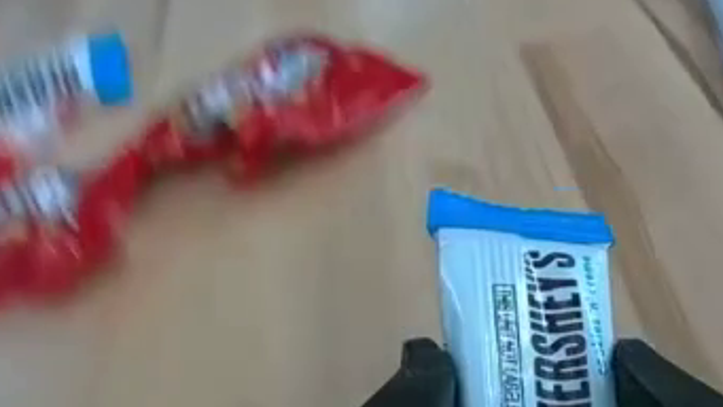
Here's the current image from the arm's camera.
- sensor-to-blue-and-white bar at (541,395) distance (cm): 10
- estimated depth of the spot at pixel (554,128) (cm): 19
- the spot at pixel (497,90) z distance from camera (cm): 21
- more remote of the spot at pixel (711,378) and the spot at pixel (157,397): spot at pixel (157,397)
- true distance the spot at pixel (554,128) to the blue-and-white bar at (541,395) (cm): 11
- the spot at pixel (115,1) depth (from camera) (cm): 35
- the spot at pixel (711,378) distance from the spot at pixel (497,90) (cm): 12
